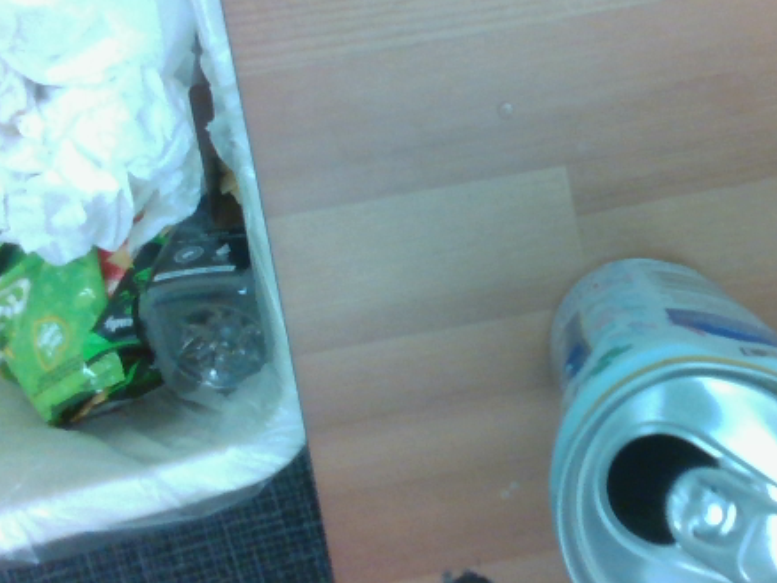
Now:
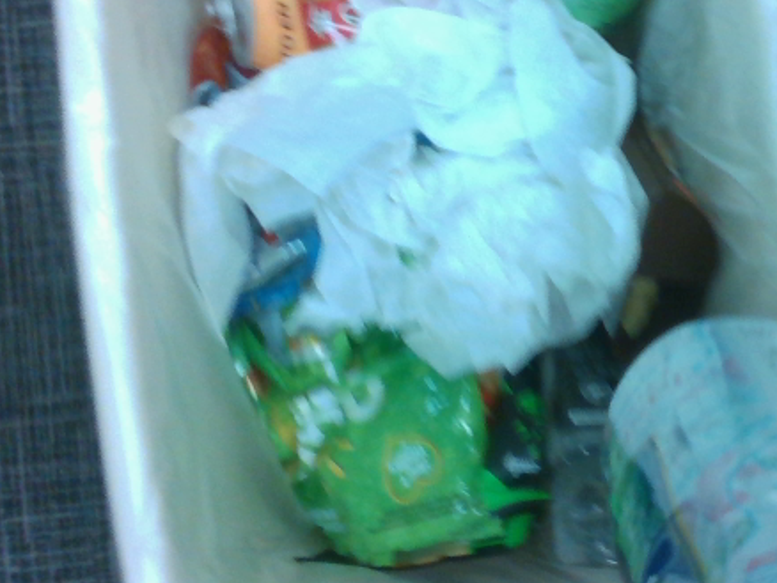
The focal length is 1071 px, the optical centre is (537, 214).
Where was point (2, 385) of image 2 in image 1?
out of view
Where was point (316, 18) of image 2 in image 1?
out of view
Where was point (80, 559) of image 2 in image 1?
hidden
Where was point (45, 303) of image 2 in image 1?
out of view
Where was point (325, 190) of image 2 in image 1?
out of view
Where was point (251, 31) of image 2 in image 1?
out of view
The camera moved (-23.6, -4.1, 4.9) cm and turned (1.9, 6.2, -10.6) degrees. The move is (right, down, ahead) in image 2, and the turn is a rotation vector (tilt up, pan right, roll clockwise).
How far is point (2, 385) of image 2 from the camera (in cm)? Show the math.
In image 1: out of view, so can't triangulate
Estimated depth ≈ 81.2 cm
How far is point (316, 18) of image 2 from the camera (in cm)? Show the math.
In image 1: out of view, so can't triangulate
Estimated depth ≈ 43.1 cm
